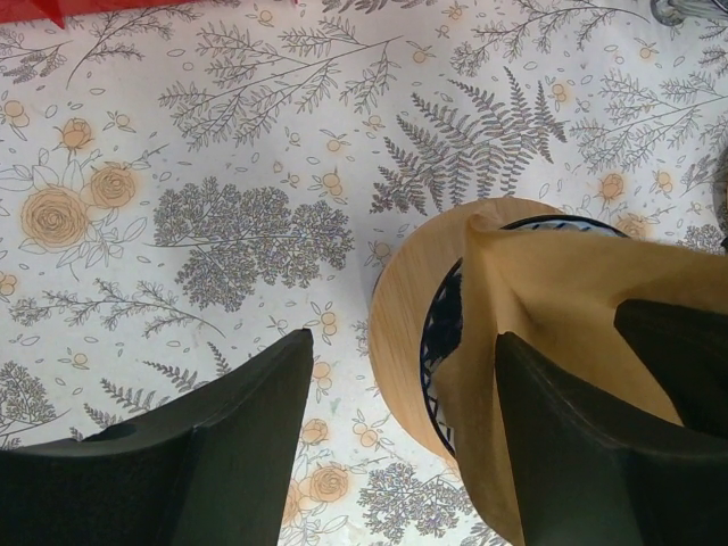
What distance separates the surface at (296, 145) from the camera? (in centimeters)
approx. 34.2cm

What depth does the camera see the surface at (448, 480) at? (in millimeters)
approx. 356mm

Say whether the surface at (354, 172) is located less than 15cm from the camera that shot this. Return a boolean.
false

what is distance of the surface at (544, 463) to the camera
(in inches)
approx. 3.7in

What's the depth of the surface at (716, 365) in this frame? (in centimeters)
approx. 10.0cm

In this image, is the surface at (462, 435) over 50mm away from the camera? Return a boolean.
true

